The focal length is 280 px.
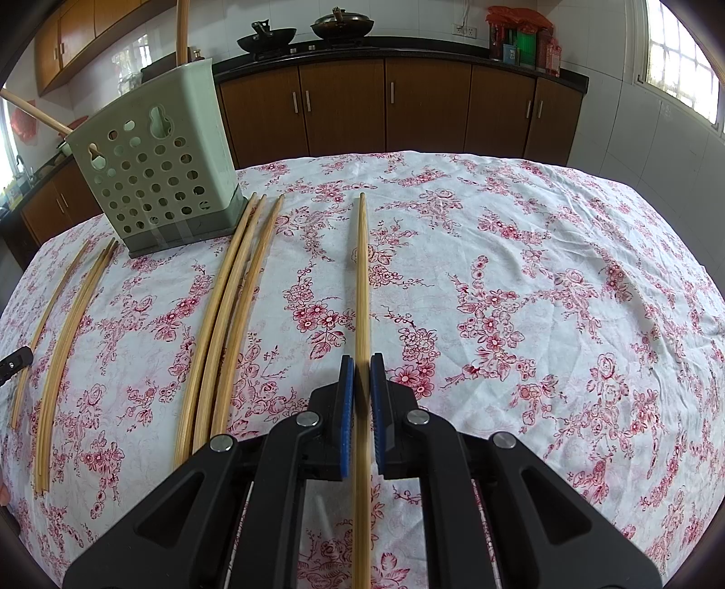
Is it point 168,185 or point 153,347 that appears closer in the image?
point 153,347

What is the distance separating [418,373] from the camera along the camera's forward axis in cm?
12.9

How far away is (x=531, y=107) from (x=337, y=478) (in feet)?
5.458

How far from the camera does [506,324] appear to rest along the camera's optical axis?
143 mm

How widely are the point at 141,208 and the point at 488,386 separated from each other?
0.906 ft

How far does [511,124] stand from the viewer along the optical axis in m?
1.110

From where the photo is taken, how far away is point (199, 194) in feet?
0.587

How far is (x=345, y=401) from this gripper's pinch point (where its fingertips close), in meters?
0.044

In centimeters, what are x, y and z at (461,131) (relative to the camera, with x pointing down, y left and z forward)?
(-81.8, -49.6, 116.8)

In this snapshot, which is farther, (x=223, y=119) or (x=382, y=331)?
(x=223, y=119)

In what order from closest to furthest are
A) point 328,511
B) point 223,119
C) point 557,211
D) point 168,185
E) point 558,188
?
1. point 328,511
2. point 168,185
3. point 557,211
4. point 558,188
5. point 223,119

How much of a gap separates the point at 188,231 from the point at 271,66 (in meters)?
1.184

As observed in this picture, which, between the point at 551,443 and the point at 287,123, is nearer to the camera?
the point at 551,443

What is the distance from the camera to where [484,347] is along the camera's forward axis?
0.443 ft

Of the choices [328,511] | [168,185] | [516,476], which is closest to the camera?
[516,476]

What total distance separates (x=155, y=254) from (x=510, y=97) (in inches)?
61.08

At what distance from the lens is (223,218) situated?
0.658ft

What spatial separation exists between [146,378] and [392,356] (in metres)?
0.146

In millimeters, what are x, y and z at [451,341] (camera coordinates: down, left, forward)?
(24, -46, 139)

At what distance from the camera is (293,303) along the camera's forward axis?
0.160 metres

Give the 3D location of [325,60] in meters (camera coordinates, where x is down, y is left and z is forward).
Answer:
(-1.006, 0.157, 0.886)

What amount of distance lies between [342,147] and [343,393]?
4.475ft

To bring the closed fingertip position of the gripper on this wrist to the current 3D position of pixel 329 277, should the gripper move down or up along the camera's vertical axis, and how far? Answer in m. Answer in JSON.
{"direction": "up", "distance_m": 0.047}

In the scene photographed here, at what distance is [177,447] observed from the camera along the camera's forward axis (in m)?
0.100

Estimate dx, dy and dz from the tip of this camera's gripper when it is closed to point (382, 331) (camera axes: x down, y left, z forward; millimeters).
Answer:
(-17, -10, 16)

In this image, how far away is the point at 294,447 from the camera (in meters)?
0.063

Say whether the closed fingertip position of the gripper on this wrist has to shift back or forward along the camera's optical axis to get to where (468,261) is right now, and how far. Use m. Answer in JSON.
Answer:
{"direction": "forward", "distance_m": 0.051}
